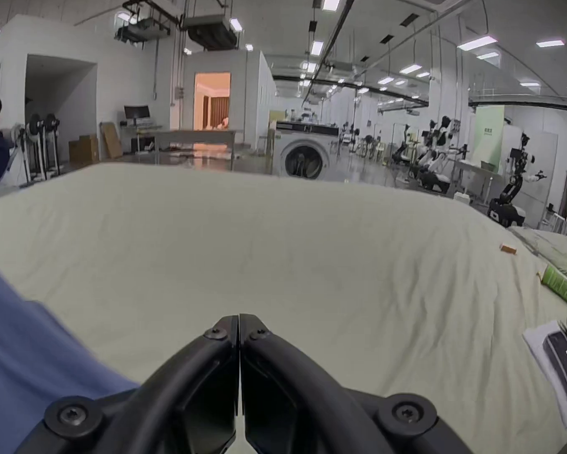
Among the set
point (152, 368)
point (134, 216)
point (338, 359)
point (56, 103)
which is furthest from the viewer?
point (56, 103)

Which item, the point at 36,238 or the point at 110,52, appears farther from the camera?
the point at 110,52

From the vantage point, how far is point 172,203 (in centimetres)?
58.0

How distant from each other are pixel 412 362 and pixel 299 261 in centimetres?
24.2

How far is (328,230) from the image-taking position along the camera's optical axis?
0.532m

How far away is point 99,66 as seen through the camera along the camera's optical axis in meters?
3.293

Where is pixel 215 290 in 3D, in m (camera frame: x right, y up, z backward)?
(-0.092, -0.090, -0.314)

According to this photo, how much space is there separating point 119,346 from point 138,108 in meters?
6.340

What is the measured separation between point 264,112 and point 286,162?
559.9 cm

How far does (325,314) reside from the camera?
29.9 cm

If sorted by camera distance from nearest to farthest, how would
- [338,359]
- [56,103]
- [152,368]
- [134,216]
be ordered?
[152,368] < [338,359] < [134,216] < [56,103]

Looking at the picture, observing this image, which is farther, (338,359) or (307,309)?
(307,309)

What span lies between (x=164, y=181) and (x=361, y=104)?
27.594 feet

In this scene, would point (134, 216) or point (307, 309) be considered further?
point (134, 216)

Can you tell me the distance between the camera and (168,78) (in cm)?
509.5

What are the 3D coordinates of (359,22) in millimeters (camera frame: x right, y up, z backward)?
(3001, 6928, -5993)

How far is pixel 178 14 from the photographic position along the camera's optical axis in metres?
3.426

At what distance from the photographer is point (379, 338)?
0.267 m

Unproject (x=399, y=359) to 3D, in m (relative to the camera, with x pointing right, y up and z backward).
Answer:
(0.143, -0.156, -0.236)

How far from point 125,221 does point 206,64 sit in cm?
724.9

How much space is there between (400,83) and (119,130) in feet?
30.573

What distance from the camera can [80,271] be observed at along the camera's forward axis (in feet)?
0.905

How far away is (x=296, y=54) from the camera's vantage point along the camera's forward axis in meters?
7.310
